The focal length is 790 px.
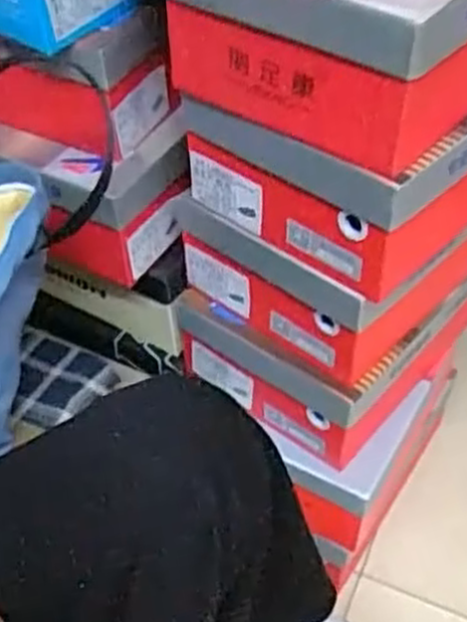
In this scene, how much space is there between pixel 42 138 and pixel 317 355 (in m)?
0.320

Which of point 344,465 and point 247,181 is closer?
point 247,181

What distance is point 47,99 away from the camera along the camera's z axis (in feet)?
2.263

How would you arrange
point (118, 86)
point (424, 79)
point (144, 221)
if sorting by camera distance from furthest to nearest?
point (144, 221) > point (118, 86) > point (424, 79)

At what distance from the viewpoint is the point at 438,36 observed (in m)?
0.471

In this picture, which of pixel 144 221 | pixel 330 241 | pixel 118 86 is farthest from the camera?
pixel 144 221

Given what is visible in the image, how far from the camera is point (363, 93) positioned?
0.503m

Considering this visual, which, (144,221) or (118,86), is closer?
(118,86)

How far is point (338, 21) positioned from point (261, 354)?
0.343m

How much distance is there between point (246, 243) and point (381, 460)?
26.0 cm

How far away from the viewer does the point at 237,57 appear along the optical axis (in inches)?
21.88

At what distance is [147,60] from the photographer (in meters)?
0.643

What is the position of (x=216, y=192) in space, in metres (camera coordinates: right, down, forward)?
(-0.015, -0.100, 0.667)

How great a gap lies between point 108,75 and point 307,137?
19.6 centimetres

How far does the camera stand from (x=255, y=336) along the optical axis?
2.433 ft

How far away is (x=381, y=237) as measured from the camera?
56.3 cm

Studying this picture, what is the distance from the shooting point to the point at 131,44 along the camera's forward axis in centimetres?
63.3

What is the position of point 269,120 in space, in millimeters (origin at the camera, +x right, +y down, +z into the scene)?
(25, -137, 570)

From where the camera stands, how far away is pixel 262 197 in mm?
632

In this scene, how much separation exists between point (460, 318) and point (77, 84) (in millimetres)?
454

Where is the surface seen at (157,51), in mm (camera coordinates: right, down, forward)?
(-61, -208, 634)

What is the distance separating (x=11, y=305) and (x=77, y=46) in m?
0.213
